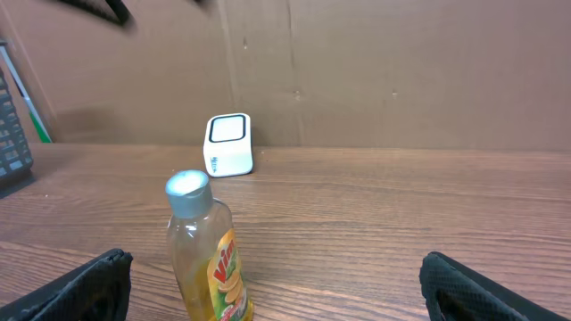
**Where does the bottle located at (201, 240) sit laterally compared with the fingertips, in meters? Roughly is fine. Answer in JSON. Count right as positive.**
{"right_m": -0.06}

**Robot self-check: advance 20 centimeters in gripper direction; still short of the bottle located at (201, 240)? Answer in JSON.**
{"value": false}

